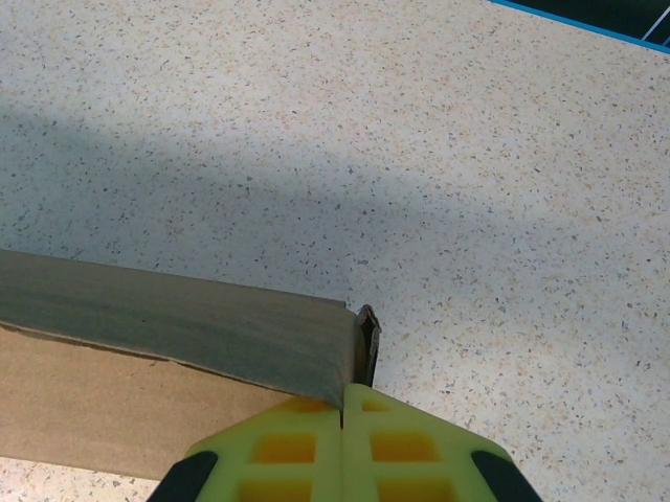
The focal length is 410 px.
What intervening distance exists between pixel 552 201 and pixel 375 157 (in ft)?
0.46

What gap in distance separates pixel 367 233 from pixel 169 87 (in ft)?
0.69

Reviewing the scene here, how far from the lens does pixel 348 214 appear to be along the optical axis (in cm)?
30.5

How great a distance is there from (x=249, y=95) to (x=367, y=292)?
0.630 ft

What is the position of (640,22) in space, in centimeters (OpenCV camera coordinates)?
(27.3, -21.0, 36.6)

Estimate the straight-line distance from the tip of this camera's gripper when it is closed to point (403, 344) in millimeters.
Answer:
188

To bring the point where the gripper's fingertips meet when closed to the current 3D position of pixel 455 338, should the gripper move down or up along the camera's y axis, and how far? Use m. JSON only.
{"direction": "down", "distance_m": 0.021}

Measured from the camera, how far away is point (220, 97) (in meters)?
0.34

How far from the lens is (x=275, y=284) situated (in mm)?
287

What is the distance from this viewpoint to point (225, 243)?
0.30 meters

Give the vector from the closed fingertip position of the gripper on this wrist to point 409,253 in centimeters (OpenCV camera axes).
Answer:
(5.1, -3.6, 20.2)

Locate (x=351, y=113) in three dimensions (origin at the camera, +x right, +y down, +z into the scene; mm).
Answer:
(12, -116, 334)

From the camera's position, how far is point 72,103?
336mm

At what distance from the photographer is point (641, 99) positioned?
341 millimetres

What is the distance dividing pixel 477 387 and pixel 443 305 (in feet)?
0.19

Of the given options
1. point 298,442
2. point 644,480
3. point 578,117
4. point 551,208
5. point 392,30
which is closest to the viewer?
point 298,442

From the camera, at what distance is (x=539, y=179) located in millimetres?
316

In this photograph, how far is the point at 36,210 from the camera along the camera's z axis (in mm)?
304

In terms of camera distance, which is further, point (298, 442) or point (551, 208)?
point (551, 208)

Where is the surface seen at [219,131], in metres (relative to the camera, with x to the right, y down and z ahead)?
(-0.094, -0.100, 0.328)

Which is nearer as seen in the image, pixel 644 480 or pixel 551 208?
pixel 644 480

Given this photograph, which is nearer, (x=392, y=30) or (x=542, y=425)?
(x=542, y=425)

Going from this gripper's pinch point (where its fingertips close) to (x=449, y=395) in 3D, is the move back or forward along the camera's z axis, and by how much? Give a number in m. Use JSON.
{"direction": "forward", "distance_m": 0.171}

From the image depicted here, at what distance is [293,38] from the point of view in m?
0.36

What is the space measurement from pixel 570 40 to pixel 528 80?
63 millimetres

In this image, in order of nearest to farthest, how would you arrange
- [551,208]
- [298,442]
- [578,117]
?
[298,442] → [551,208] → [578,117]

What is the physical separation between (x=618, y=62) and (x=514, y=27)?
94 millimetres
